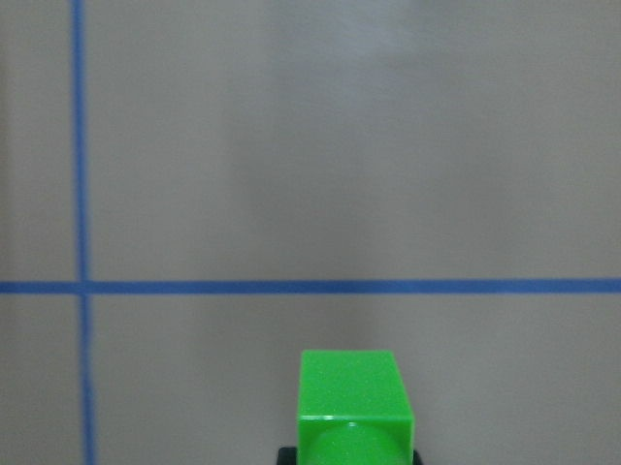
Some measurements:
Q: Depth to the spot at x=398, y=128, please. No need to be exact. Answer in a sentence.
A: The depth of the spot at x=398, y=128 is 315 millimeters.
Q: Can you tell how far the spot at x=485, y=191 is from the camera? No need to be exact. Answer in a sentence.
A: The estimated depth of the spot at x=485, y=191 from the camera is 307 millimeters.
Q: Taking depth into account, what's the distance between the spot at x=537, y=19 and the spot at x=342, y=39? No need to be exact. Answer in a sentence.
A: The spot at x=537, y=19 and the spot at x=342, y=39 are 133 millimeters apart.
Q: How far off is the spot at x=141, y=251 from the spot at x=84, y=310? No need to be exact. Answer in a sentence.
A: Measured in 3D, the distance from the spot at x=84, y=310 to the spot at x=141, y=251 is 63 millimeters.
